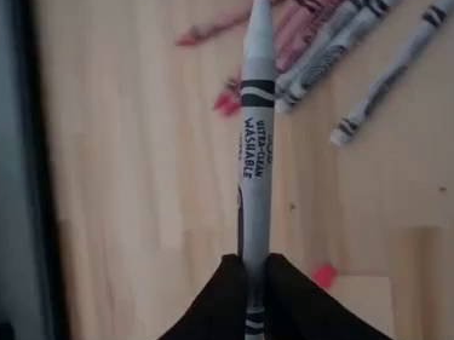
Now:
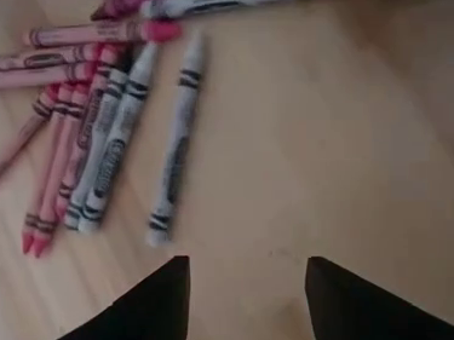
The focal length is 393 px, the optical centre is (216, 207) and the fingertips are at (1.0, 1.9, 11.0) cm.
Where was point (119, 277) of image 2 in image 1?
[290, 158]
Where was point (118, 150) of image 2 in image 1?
[337, 55]
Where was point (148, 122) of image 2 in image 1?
[374, 40]
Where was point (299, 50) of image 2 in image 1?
out of view
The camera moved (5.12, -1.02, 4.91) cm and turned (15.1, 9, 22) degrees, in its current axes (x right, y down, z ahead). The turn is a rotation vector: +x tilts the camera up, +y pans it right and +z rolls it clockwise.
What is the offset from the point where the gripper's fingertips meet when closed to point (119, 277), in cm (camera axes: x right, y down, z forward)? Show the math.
In image 1: (290, 158)
Lens distortion: small
With the camera's turn undone = (290, 158) rotated by (-15.1, -9, -22) degrees = (225, 248)
Shift in x = 225 - 119 = 106 px
Pixels from centre = 225 - 216 = 9 px
Depth = (focal length * move right - pixels from centre * move ahead) / shift = (393 * 5.12 - 9 * 4.91) / 106 = (2012.16 - 44.19) / 106 = 1967.97 / 106 = 18.6 cm
Right of the camera = (x - centre x) * depth / focal length = (119 - 216) * 18.6 / 393 = -4.6 cm
Down from the camera = (y - centre y) * depth / focal length = (277 - 207) * 18.6 / 393 = 3.3 cm
Offset = (right, down, depth) - fingertips = (-4.6, 3.3, 18.6) - (1.0, 1.9, 11.0) = (-5.6, 1.4, 7.6) cm
Is that point where the fingertips would close? no
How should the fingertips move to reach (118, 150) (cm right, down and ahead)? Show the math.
In image 1: (337, 55)
Lens distortion: small
With the camera's turn undone = (337, 55) rotated by (-15.1, -9, -22) degrees = (227, 146)
Shift in x = 227 - 118 = 109 px
Pixels from centre = 227 - 216 = 11 px
Depth = (focal length * move right - pixels from centre * move ahead) / shift = (393 * 5.12 - 11 * 4.91) / 109 = (2012.16 - 54.01) / 109 = 1958.15 / 109 = 18.0 cm
Right of the camera = (x - centre x) * depth / focal length = (118 - 216) * 18.0 / 393 = -4.5 cm
Down from the camera = (y - centre y) * depth / focal length = (150 - 207) * 18.0 / 393 = -2.6 cm
Offset = (right, down, depth) - fingertips = (-4.5, -2.6, 18.0) - (1.0, 1.9, 11.0) = (-5.5, -4.5, 7.0) cm
Is that point where the fingertips would close? no
